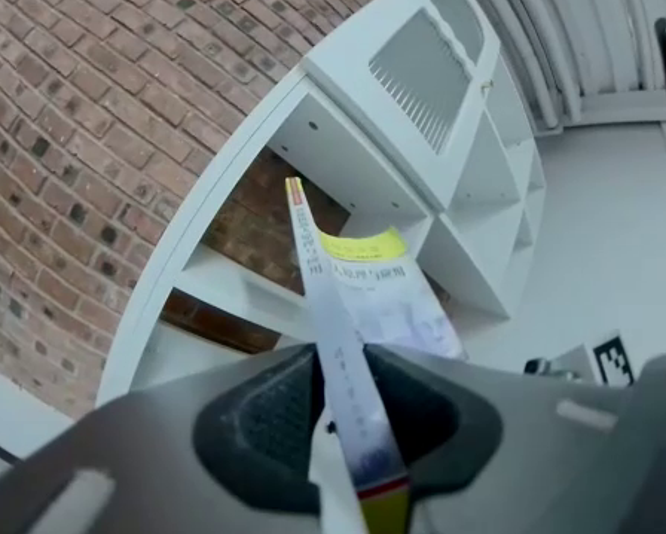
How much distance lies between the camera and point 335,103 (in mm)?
219

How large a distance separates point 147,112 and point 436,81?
22.65 inches

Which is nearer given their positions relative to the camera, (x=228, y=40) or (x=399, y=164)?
(x=399, y=164)

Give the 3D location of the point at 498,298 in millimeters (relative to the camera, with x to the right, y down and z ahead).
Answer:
(494, 108, 586)

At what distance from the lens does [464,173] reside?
24.25 inches

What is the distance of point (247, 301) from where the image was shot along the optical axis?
9.46 inches

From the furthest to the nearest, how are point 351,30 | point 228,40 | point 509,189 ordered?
point 509,189 > point 228,40 > point 351,30

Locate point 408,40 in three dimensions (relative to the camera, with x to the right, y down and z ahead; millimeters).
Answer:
(120, -354, 237)

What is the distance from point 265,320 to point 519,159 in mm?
962

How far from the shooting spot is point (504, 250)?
58.4 cm

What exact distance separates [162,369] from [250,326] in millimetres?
231

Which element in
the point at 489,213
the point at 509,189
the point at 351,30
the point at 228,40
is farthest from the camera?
the point at 489,213

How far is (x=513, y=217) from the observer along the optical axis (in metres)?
0.585

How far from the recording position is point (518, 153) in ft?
2.059

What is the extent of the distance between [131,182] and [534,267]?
1282 mm

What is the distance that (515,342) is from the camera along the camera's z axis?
684 mm

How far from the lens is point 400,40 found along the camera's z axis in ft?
0.755

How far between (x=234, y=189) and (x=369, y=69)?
372 millimetres

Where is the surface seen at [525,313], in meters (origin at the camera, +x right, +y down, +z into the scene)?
(0.718, 0.198, 0.692)

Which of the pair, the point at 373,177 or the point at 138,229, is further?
the point at 138,229

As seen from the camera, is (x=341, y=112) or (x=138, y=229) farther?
(x=138, y=229)

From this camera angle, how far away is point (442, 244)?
0.457 m

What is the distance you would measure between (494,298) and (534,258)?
357mm
